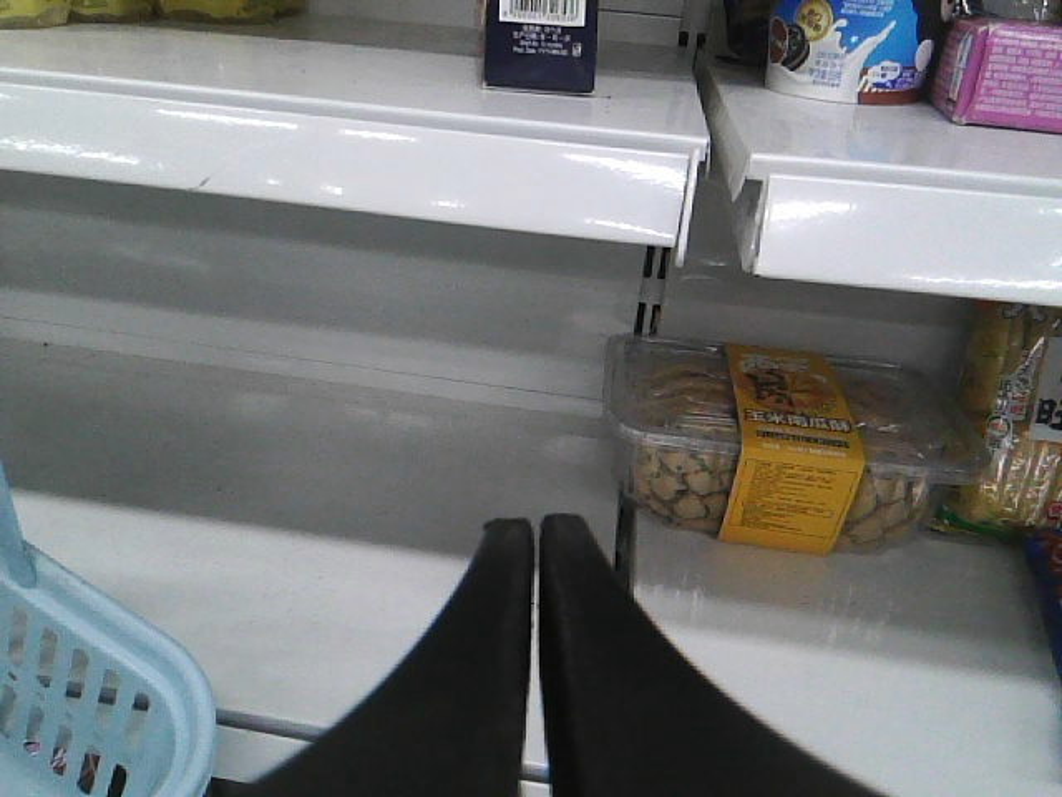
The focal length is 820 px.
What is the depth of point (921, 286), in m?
0.229
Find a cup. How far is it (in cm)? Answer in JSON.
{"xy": [838, 40], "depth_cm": 33.8}
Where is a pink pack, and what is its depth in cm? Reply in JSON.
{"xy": [1004, 68], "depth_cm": 30.0}
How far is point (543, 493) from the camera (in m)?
0.595
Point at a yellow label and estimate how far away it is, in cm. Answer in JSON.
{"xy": [780, 439], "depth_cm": 50.3}
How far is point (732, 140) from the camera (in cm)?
27.3
